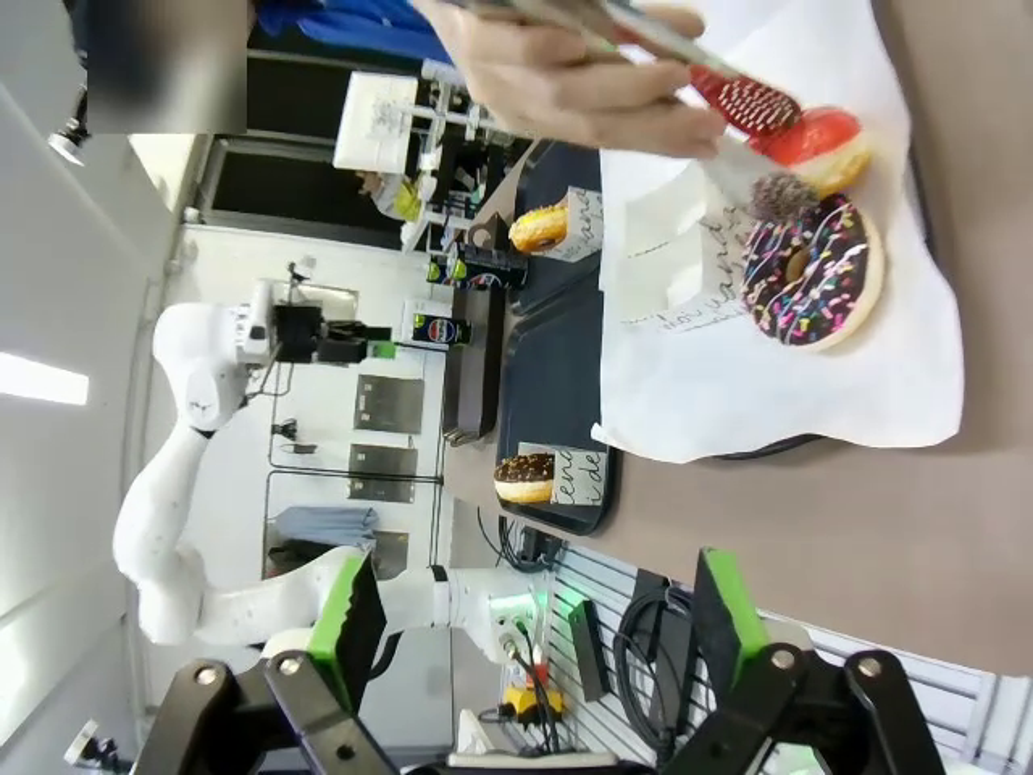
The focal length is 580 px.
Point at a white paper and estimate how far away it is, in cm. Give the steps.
Position in the image: (578, 480)
Opposite edges: (557, 502), (564, 448)
Apparent size = √((564 − 557)² + (502 − 448)²) = 54 px
Real size ≈ 5.3 cm
Depth = focal length × real size ÷ apparent size = 580 × 5.3 ÷ 54 = 56.9 cm
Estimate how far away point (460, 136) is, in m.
2.891
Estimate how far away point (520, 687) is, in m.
0.969
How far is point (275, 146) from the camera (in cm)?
392.1
